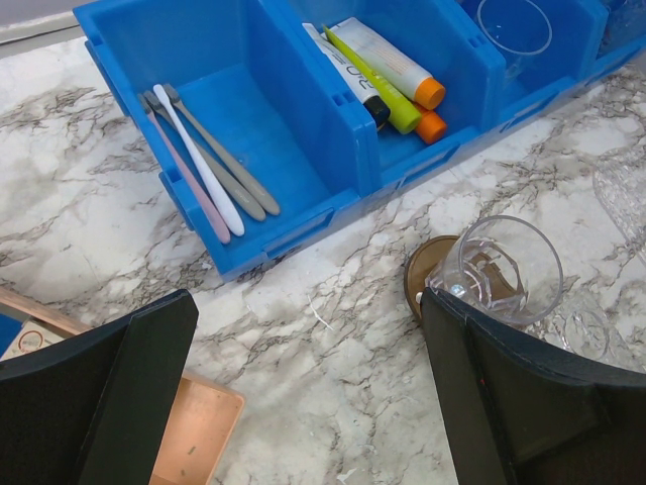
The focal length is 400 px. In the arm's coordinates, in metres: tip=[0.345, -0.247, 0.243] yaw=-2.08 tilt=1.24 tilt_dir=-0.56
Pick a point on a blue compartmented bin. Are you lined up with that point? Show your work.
Blue compartmented bin: at (245, 68)
Where the gripper would land if lowered straight down: (281, 356)
Offset right in the picture ≈ -0.053 m
Offset up in the picture ≈ 0.311 m
Picture right, in the arm's axes = (cos(yaw), sin(yaw)) = (cos(-2.08), sin(-2.08)) = (-0.487, -0.873)
Picture up, in the arm's axes = (-sin(yaw), cos(yaw)) = (0.873, -0.487)
Move = offset right · picture right + offset up · picture up = -0.053 · (-0.487, -0.873) + 0.311 · (0.873, -0.487) = (0.297, -0.105) m
Goal = tip + move = (0.345, -0.247) + (0.297, -0.105) = (0.642, -0.352) m
Distance to move = √(0.297² + (-0.105)²) = 0.315 m
Lined up (within 0.02 m)? 0.315 ≥ 0.02, so no
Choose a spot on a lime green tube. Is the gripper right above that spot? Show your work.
Lime green tube: at (405, 118)
Where the gripper would land if lowered straight down: (281, 356)
Offset right in the picture ≈ 0.117 m
Offset up in the picture ≈ 0.236 m
Picture right, in the arm's axes = (cos(yaw), sin(yaw)) = (cos(-2.08), sin(-2.08)) = (-0.487, -0.873)
Picture up, in the arm's axes = (-sin(yaw), cos(yaw)) = (0.873, -0.487)
Move = offset right · picture right + offset up · picture up = 0.117 · (-0.487, -0.873) + 0.236 · (0.873, -0.487) = (0.149, -0.217) m
Goal = tip + move = (0.345, -0.247) + (0.149, -0.217) = (0.494, -0.464) m
Distance to move = √(0.149² + (-0.217)²) = 0.263 m
Lined up (within 0.02 m)? 0.263 ≥ 0.02, so no
